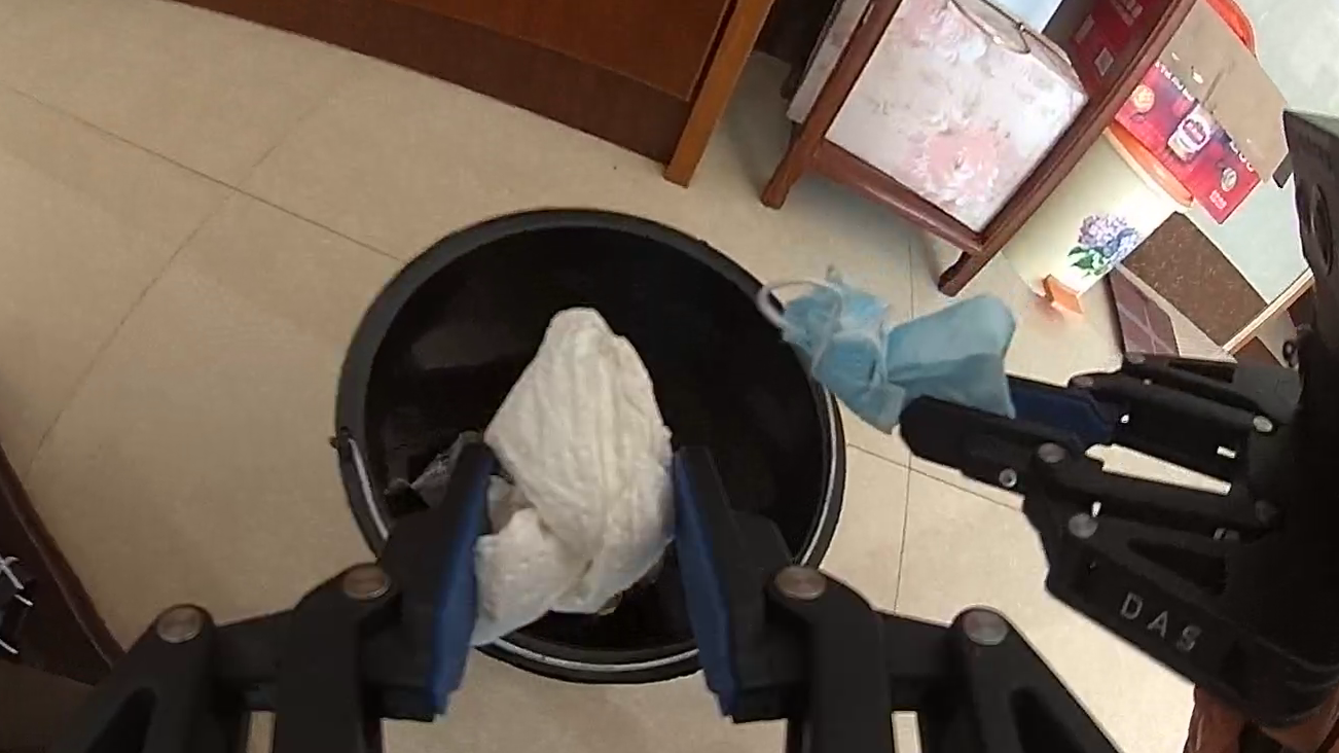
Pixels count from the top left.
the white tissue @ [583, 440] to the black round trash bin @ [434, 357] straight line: 26.1 cm
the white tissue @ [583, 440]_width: 2.8 cm
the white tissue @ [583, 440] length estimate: 5.7 cm
